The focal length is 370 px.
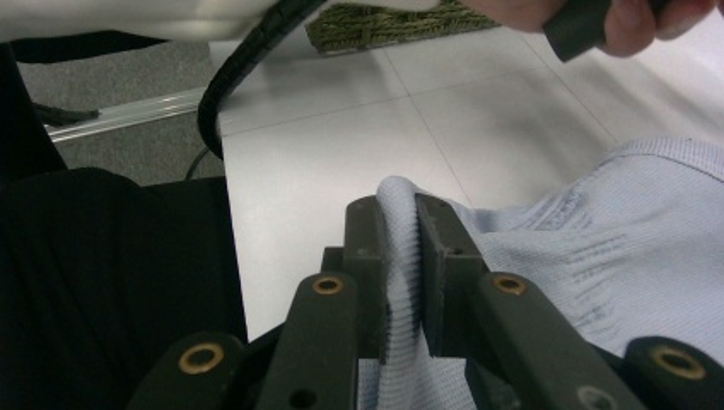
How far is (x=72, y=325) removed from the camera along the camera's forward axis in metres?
0.21

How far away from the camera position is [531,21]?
0.16 m

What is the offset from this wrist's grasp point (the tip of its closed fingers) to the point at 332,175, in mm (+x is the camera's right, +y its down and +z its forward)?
(-23, -21, 73)

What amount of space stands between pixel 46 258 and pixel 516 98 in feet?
0.96

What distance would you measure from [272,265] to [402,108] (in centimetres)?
11.3

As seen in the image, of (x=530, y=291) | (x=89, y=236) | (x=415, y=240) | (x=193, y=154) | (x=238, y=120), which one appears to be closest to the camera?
(x=530, y=291)

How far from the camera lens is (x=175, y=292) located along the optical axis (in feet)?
0.76

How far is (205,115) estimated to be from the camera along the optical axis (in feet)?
0.68

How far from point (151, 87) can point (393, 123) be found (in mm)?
1245

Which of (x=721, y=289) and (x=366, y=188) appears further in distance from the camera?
(x=366, y=188)

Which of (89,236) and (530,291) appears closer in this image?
(530,291)

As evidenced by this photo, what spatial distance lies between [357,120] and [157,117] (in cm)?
111.0

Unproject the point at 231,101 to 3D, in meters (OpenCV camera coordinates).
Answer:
(-0.075, -0.059, 0.213)

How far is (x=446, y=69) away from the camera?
8.97 inches

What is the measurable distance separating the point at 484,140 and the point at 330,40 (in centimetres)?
11.1

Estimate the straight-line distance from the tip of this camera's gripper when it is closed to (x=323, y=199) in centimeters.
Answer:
7.2

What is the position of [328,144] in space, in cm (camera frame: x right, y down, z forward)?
(-1.7, -3.2, 19.6)

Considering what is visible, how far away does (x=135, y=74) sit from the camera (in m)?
1.22

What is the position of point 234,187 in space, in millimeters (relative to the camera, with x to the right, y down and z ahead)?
(-62, -8, 182)

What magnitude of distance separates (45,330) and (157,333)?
0.181 feet

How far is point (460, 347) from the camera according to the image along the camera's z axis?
7.4cm

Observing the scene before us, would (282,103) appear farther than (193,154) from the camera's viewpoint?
No

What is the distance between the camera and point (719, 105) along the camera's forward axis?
0.693 ft

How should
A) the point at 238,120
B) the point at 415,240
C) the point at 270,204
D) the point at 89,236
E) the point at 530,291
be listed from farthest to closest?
the point at 89,236, the point at 238,120, the point at 270,204, the point at 415,240, the point at 530,291

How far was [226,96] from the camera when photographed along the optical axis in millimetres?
198

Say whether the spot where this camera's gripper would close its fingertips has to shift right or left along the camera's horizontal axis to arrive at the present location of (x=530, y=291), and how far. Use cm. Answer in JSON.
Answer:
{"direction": "right", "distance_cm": 2.2}

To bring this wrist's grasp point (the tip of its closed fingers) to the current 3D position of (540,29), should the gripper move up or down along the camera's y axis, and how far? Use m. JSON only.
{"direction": "up", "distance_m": 0.083}
